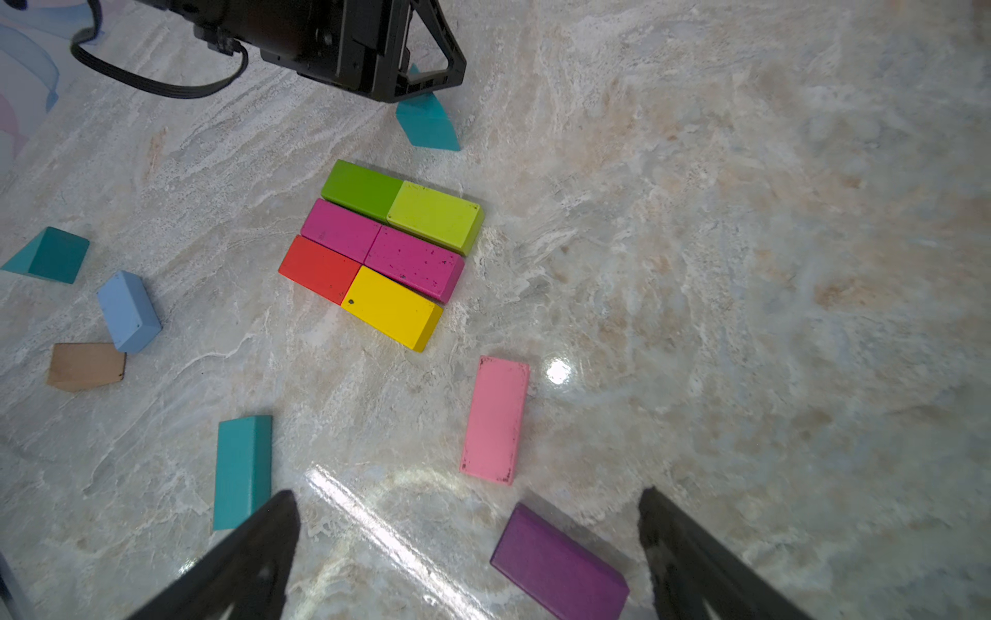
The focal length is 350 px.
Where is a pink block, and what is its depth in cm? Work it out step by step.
Pixel: (495, 418)
Opposite edges: (469, 415), (521, 424)
Size in the image = sqrt((521 - 469)^2 + (424 - 415)^2) = 53 px
Physical size ≈ 2.9 cm
Distance = focal length * physical size / size in the image = 350 * 2.9 / 53 = 19.2 cm
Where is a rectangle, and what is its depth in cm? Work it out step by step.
Pixel: (385, 252)
Opposite edges: (374, 242), (457, 282)
Size in the image = sqrt((457 - 374)^2 + (282 - 242)^2) = 92 px
Physical size ≈ 6.3 cm
Distance = focal length * physical size / size in the image = 350 * 6.3 / 92 = 24.0 cm
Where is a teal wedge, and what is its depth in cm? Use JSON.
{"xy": [429, 125], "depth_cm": 24.2}
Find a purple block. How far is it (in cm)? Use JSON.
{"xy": [557, 570], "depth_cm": 16.7}
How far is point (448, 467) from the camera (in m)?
0.203
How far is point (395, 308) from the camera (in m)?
0.220
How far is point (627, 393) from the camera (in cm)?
19.1
